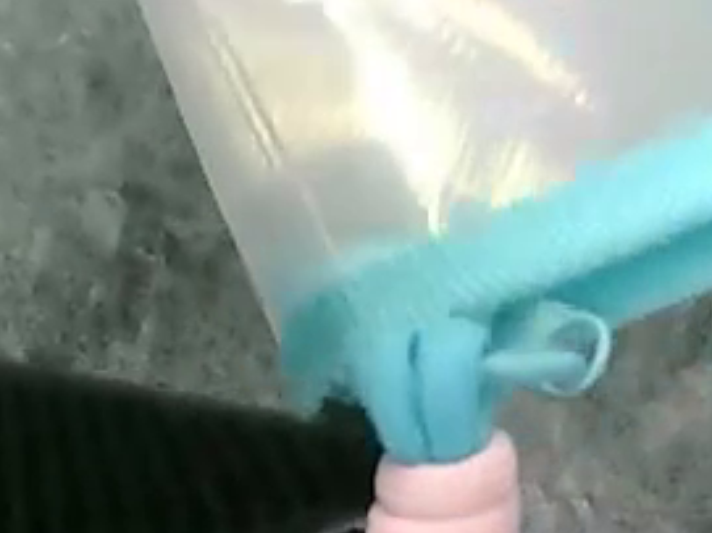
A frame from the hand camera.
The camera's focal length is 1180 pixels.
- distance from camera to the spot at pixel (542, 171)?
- About 21.4 centimetres
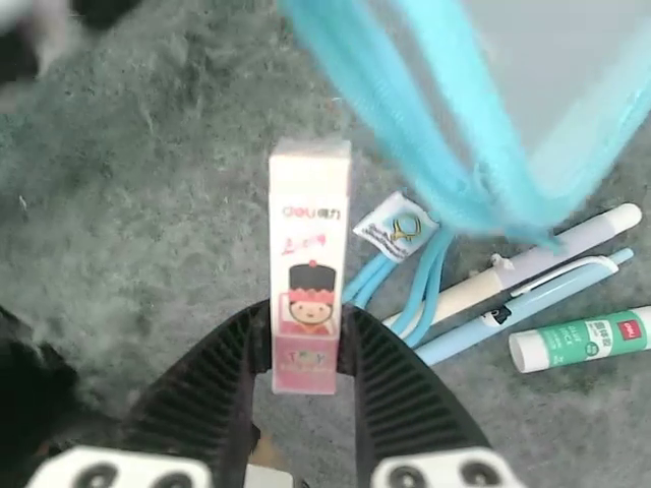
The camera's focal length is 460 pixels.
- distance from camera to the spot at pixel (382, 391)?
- About 9.8 centimetres
